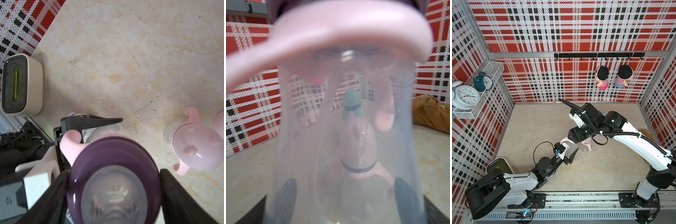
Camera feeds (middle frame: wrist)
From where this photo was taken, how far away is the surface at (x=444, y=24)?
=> 49.0 centimetres
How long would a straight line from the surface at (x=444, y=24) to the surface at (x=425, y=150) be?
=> 49.2 centimetres
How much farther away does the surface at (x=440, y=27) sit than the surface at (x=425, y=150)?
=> 12.5 centimetres
